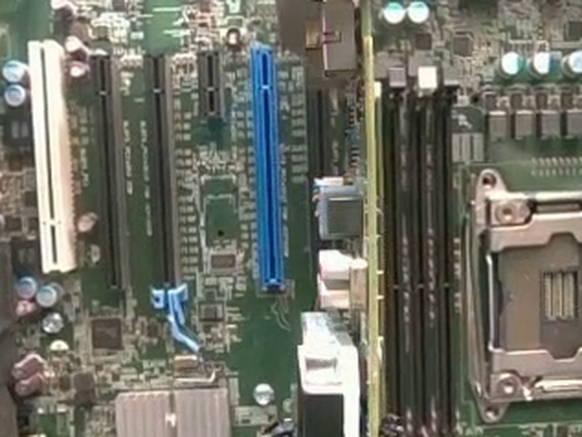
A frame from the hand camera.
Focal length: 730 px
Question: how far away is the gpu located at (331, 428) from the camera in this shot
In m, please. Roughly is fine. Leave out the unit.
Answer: 0.12

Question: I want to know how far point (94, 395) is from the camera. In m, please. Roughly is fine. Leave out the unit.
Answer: 0.29

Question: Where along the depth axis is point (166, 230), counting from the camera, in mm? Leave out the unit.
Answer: 284

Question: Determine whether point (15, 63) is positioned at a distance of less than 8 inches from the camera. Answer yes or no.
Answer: no

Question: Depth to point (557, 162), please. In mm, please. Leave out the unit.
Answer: 288

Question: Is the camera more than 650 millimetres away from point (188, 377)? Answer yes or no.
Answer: no

